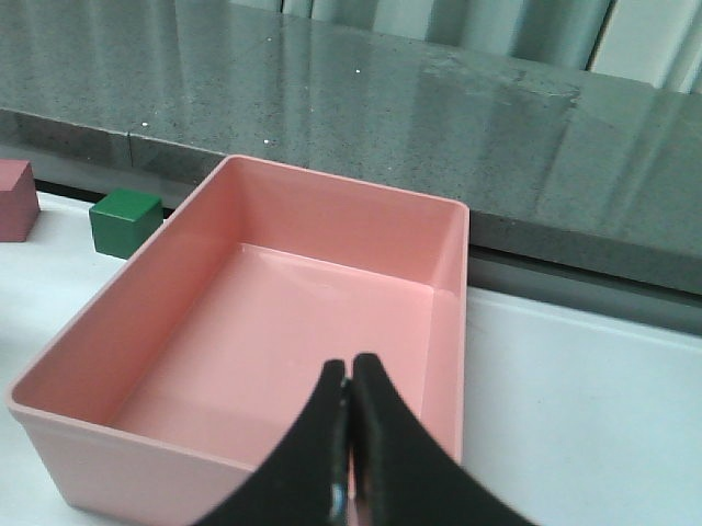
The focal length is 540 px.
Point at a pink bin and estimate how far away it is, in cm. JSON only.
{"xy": [330, 207], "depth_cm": 53.6}
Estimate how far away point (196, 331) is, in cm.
46.6
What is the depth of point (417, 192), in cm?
54.0
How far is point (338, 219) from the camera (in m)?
0.543
